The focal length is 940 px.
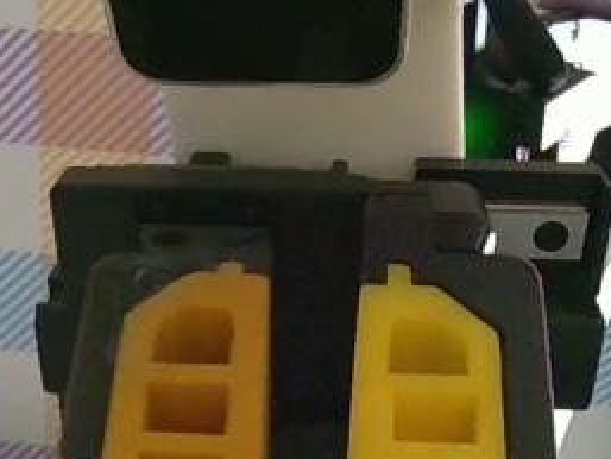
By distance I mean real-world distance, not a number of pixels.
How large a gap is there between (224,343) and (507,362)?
0.129 ft

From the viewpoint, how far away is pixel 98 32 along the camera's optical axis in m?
0.712

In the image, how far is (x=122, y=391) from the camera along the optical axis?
119 millimetres

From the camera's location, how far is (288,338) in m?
0.158

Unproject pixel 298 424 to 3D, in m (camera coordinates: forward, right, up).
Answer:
(0.164, -0.001, -0.035)

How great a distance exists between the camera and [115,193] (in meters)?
0.150

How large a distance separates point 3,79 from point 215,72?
2.049 ft

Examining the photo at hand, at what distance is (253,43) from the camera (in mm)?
141

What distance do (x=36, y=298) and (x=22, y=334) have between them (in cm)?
3.6

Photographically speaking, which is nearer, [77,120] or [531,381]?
[531,381]

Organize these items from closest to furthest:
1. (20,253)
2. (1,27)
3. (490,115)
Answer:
(490,115) → (1,27) → (20,253)

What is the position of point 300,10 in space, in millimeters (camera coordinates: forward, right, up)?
(137, -1, 31)

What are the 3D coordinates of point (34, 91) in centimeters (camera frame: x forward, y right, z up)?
(72.6, -20.7, 10.4)

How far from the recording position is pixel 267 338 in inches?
5.05

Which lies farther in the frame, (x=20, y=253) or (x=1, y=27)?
(x=20, y=253)

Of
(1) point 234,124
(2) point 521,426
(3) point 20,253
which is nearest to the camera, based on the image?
(2) point 521,426

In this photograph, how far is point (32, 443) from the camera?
805 mm

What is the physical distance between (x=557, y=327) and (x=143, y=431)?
0.087 metres

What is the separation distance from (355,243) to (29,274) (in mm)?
657

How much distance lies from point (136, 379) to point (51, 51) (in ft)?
2.094

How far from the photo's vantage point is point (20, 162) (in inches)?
29.18

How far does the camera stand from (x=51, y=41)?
71.5 cm

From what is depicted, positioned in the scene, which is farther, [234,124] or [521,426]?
[234,124]
